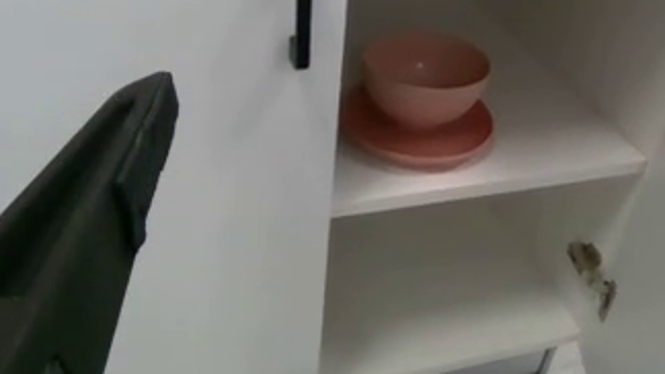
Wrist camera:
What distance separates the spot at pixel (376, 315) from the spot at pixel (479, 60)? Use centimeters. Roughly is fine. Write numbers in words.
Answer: Thirty-six centimetres
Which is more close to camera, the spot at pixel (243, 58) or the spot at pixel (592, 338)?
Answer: The spot at pixel (243, 58)
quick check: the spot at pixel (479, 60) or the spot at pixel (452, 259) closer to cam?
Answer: The spot at pixel (479, 60)
